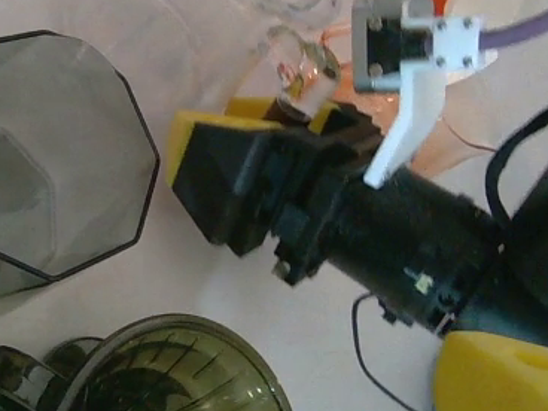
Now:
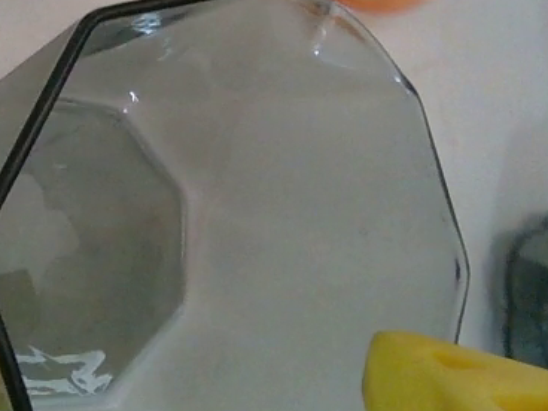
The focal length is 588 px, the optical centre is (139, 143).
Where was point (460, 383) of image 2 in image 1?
on the gripper
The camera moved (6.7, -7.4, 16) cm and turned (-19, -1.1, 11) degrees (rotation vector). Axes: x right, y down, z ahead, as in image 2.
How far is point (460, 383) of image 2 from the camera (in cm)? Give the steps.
Same point in image 1: it moves with the camera, so can't triangulate
Estimated depth ≈ 7.2 cm
